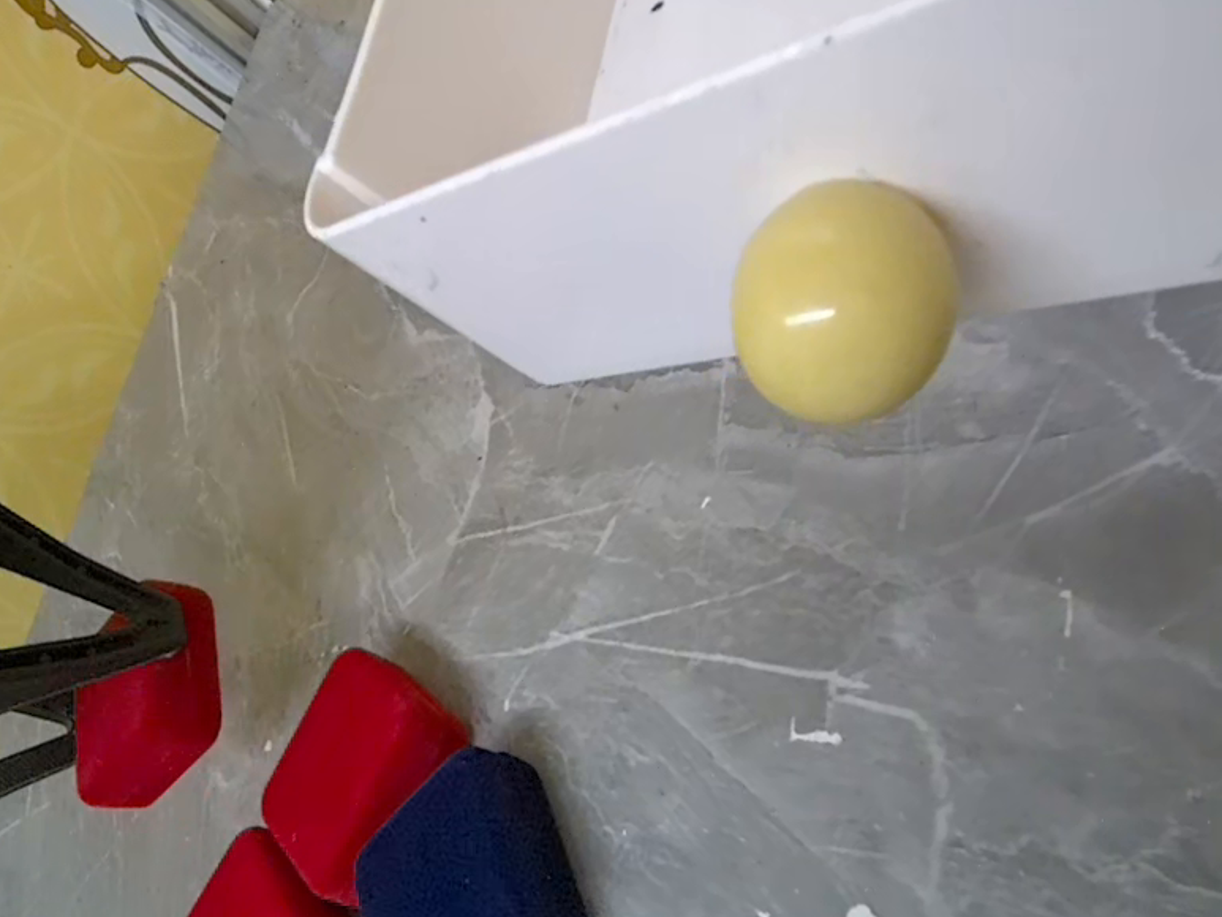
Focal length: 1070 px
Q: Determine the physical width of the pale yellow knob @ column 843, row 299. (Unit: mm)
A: 27 mm
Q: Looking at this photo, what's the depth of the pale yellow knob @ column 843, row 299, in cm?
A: 12.9 cm
